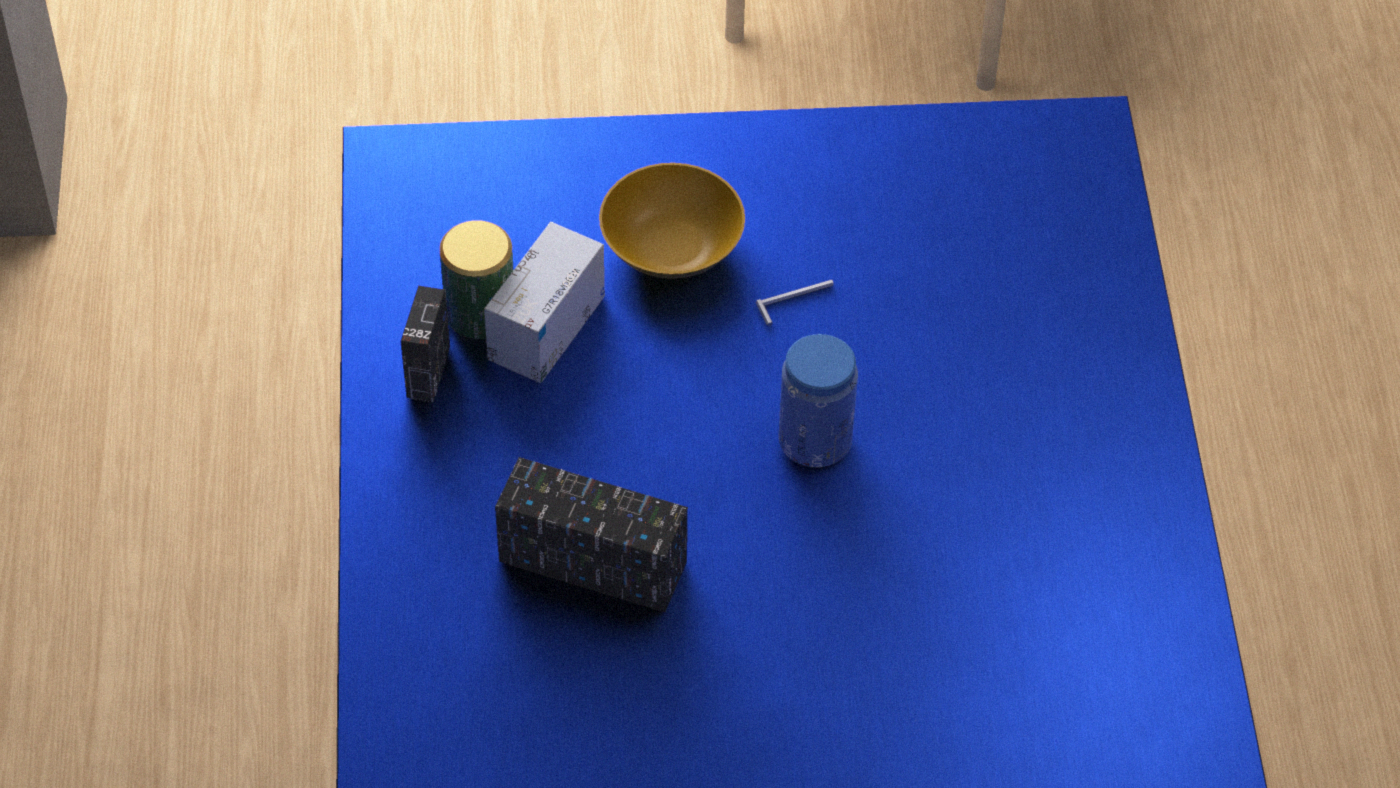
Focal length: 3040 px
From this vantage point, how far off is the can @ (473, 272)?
Around 306 centimetres.
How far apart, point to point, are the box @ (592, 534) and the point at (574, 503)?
Around 4 centimetres.
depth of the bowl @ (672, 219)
Around 324 centimetres.
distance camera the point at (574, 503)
Around 290 centimetres.
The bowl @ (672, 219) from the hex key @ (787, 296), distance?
Around 16 centimetres.
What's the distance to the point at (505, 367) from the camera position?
Around 312 centimetres.
